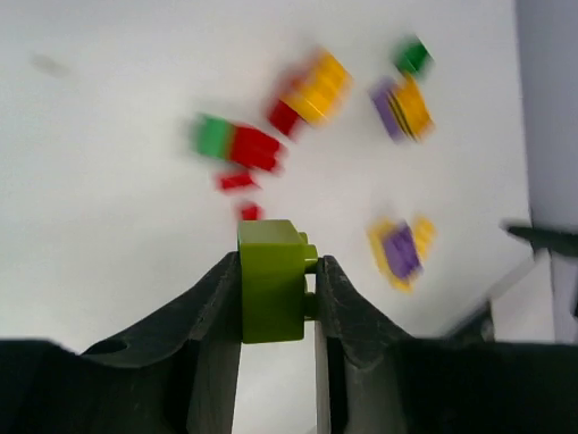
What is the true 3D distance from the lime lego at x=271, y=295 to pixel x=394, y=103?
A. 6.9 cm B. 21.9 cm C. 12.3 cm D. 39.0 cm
D. 39.0 cm
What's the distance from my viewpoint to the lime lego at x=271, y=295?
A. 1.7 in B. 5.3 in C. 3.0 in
B. 5.3 in
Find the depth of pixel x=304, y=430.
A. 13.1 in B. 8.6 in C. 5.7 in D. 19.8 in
D. 19.8 in
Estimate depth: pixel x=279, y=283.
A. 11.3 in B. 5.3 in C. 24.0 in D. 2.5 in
B. 5.3 in
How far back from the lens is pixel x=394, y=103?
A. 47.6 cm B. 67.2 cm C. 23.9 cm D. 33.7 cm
A. 47.6 cm
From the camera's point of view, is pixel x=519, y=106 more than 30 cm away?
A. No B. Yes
B. Yes
